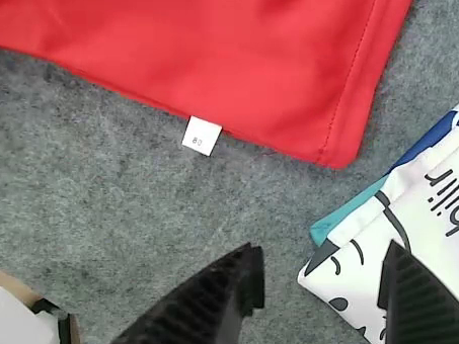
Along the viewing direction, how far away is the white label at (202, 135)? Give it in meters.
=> roughly 0.227 m
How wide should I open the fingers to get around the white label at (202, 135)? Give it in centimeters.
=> roughly 1.5 cm
